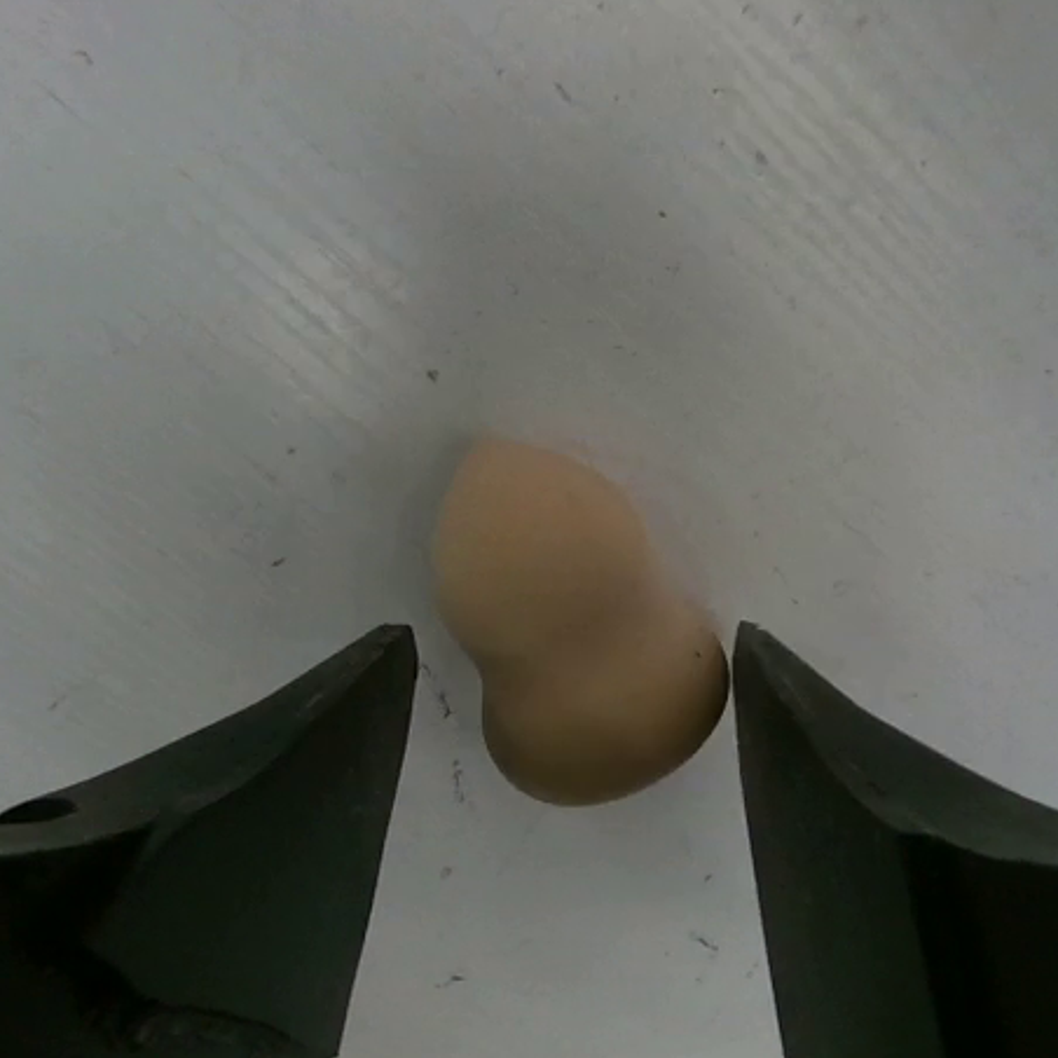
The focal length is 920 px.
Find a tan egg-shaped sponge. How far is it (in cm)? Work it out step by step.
Location: (600, 668)
Edges: (514, 443), (637, 789)
Span in the image = √((637 - 514)² + (789 - 443)²) = 367 px
Physical span ≈ 5.4 cm
Distance = focal length × physical span / span in the image = 920 × 5.4 / 367 = 13.5 cm
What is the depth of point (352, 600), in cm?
16.0
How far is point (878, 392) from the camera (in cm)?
14.5
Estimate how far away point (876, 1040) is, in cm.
7.2
